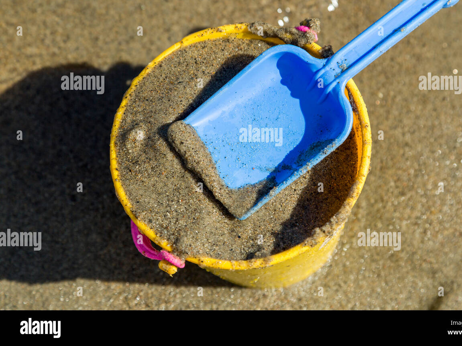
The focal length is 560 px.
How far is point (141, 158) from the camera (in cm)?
33.8
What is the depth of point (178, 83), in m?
0.355
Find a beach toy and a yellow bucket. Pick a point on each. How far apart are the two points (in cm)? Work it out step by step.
Beach toy: pixel (296, 104), depth ~ 36.2 cm
Yellow bucket: pixel (292, 257), depth ~ 32.5 cm
Offset across the image ~ 9.2 cm
Depth offset = 36.2 - 32.5 = 3.7 cm
Distance = sqrt(offset across the image**2 + depth offset**2) = sqrt(9.2**2 + 3.7**2) = 9.9 cm
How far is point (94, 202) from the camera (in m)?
0.430
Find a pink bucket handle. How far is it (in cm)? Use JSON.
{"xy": [151, 249], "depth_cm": 35.8}
